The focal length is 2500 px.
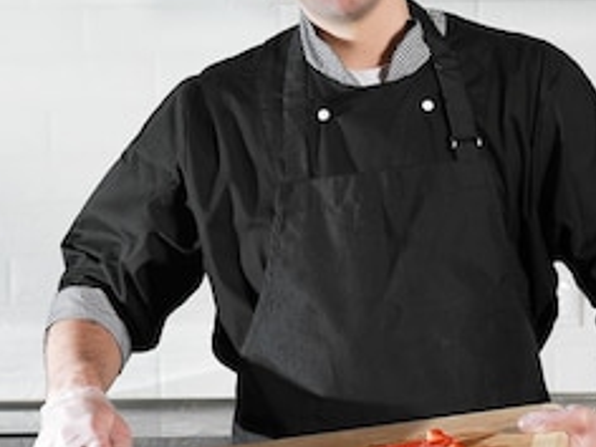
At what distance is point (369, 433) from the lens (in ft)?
10.8

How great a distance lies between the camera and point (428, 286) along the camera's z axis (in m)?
3.45

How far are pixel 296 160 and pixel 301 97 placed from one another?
9 centimetres

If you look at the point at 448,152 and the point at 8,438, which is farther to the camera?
the point at 8,438

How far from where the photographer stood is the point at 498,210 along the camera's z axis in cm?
348

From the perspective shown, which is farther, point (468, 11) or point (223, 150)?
point (468, 11)

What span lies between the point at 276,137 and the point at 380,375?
0.38m

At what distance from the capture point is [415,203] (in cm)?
348

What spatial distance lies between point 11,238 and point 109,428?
226cm

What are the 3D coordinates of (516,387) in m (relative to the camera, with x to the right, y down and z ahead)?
(0.30, 0.23, 3.45)

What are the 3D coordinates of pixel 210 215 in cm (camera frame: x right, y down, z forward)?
(-12, -1, 354)

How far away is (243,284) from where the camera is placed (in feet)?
11.6

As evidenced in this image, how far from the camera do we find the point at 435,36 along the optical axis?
354cm

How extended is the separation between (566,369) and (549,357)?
0.05 metres

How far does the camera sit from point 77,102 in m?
5.33

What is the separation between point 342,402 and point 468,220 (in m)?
0.31

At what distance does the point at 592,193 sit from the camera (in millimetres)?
3456

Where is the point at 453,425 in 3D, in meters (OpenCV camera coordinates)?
(0.20, 0.26, 3.27)

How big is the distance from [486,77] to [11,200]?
202cm

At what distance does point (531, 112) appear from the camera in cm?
351

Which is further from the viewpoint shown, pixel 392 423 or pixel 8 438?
pixel 8 438
